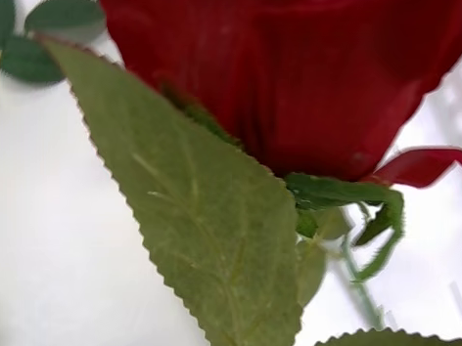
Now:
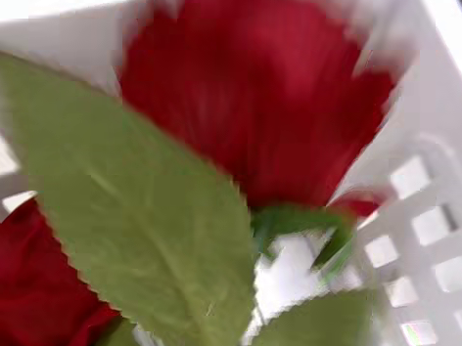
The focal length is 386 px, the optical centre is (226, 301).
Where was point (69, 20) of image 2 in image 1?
out of view
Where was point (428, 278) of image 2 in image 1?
out of view
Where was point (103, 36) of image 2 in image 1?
out of view
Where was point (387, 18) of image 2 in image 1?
out of view
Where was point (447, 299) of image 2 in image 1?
out of view
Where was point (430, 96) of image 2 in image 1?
out of view
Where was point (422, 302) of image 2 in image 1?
out of view
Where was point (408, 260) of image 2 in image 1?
out of view
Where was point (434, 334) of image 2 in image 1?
out of view
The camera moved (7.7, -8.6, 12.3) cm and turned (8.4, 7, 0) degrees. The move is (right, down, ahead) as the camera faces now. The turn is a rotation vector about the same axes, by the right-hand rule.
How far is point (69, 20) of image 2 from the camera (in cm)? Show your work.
Same point in image 1: out of view, so can't triangulate
Depth by eye ≈ 11.1 cm
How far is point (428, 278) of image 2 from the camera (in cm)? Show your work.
Same point in image 1: out of view, so can't triangulate
Depth by eye ≈ 19.5 cm
